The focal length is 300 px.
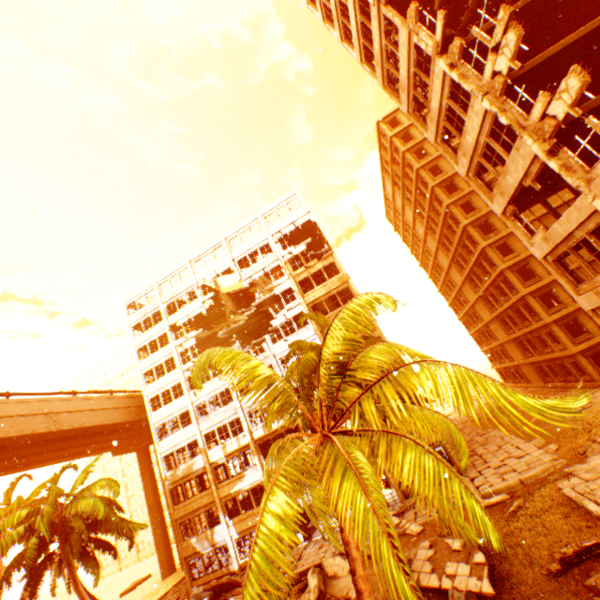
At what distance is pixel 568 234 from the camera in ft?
40.9

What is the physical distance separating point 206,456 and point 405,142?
4355 cm

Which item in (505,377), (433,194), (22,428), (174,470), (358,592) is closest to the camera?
(358,592)

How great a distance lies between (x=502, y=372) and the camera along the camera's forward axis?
46.5 meters

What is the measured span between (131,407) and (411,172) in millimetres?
43432

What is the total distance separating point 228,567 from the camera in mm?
25375

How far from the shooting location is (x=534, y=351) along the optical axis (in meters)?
33.1

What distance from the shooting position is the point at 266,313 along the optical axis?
3506 cm

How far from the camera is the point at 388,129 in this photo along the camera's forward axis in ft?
125

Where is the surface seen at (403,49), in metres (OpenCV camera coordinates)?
(5.48, -13.28, 15.88)

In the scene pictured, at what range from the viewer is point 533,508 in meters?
12.4

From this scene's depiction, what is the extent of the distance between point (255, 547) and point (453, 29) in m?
27.8

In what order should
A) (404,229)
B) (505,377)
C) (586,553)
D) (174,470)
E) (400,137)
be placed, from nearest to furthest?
(586,553) → (174,470) → (400,137) → (505,377) → (404,229)

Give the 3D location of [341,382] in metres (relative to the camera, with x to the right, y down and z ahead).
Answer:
(0.81, 1.61, 5.82)

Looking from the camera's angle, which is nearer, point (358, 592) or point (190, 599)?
point (358, 592)

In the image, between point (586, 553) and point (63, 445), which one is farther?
point (63, 445)

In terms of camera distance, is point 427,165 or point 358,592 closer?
point 358,592

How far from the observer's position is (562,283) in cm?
1427

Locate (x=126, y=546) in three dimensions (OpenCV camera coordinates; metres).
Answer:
(-36.92, 52.24, 63.69)

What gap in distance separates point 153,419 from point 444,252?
41.4m

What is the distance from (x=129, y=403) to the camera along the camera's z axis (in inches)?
1315

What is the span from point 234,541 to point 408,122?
1895 inches

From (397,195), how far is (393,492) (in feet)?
133
